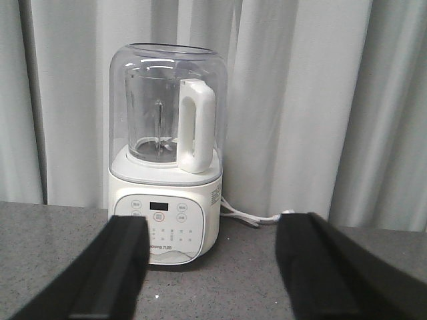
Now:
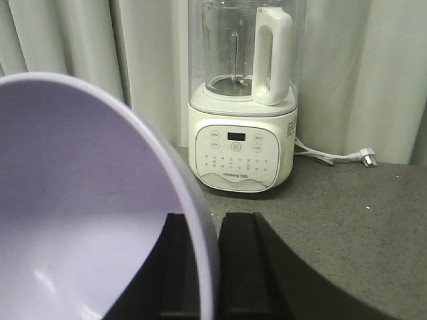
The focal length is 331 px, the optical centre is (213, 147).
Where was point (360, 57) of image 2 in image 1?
[279, 125]
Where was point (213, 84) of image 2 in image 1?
[137, 148]
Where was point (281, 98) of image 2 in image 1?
[205, 166]
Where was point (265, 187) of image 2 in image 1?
[189, 258]
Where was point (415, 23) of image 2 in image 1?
[325, 98]
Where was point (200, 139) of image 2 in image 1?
[120, 209]
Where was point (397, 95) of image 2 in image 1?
[312, 160]
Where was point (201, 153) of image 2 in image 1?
hidden
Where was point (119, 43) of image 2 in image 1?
[34, 98]
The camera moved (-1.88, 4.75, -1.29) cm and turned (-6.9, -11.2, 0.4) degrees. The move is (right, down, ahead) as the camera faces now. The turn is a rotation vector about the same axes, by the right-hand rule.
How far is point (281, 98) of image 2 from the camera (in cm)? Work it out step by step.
Same point in image 1: (205, 166)
Lens distortion: small
Corrected for the turn = (205, 166) rotated by (6.9, 11.2, -0.4) degrees = (270, 126)
Shift in y = 126 - 98 = 28 px
Pixels from centre = 126 - 147 = -21 px
Depth = (focal length * move down - pixels from centre * move ahead) / shift = (331 * 4.75 - (-21) * (-1.29)) / 28 = (1572.25 - 27.09) / 28 = 1545.16 / 28 = 55.2 cm
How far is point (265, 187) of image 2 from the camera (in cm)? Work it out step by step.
Same point in image 1: (189, 258)
Lens distortion: small
Corrected for the turn = (189, 258) rotated by (6.9, 11.2, -0.4) degrees = (254, 215)
Shift in y = 215 - 187 = 28 px
Pixels from centre = 215 - 147 = 68 px
Depth = (focal length * move down - pixels from centre * move ahead) / shift = (331 * 4.75 - 68 * (-1.29)) / 28 = (1572.25 - (-87.72)) / 28 = 1659.97 / 28 = 59.3 cm
